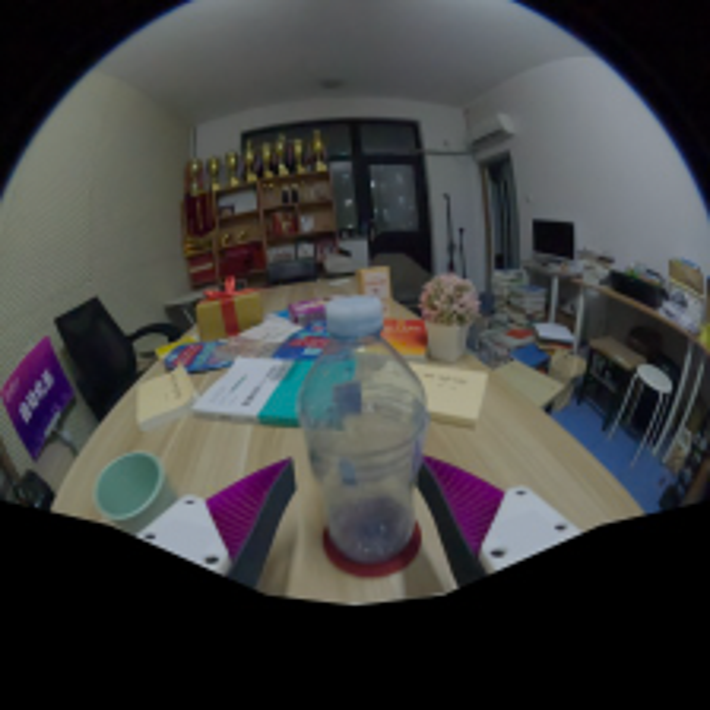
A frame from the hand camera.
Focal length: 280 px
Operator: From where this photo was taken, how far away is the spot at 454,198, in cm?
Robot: The depth is 301.8 centimeters.
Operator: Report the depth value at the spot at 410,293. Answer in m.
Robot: Depth: 2.730 meters.
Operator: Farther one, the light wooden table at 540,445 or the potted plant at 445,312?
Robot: The potted plant is more distant.
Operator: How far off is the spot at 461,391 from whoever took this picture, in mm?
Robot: About 403 millimeters from the camera.
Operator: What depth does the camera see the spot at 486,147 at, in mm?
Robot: I'd say 2342 millimeters.
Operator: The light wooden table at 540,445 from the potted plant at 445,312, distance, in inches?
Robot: I'd say 11.3 inches.
